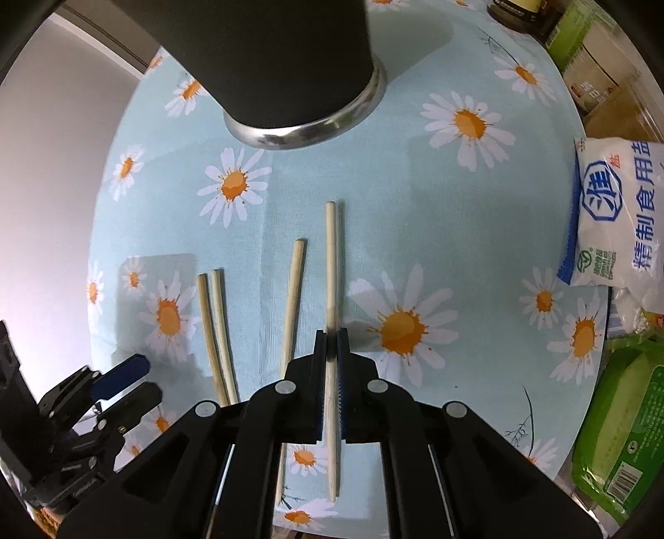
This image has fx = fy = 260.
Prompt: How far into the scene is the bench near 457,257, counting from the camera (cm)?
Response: 12.2

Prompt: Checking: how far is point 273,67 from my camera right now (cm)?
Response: 8.3

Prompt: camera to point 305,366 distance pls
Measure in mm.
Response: 93

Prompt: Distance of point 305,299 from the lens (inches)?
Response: 5.4

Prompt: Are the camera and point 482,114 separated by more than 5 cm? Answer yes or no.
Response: Yes

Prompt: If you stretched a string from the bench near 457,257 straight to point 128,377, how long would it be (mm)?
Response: 232

